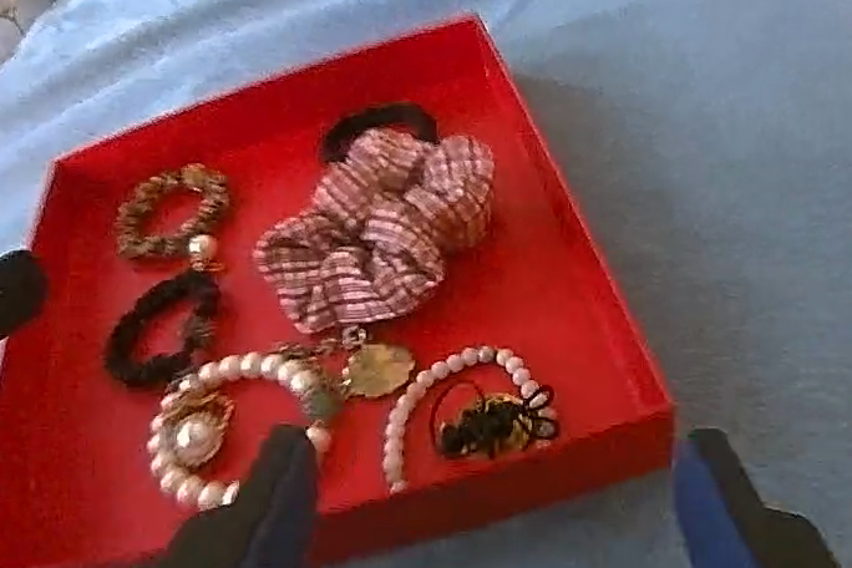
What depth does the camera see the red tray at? 24.5 centimeters, roughly.
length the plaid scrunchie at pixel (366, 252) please around 9.7 centimeters
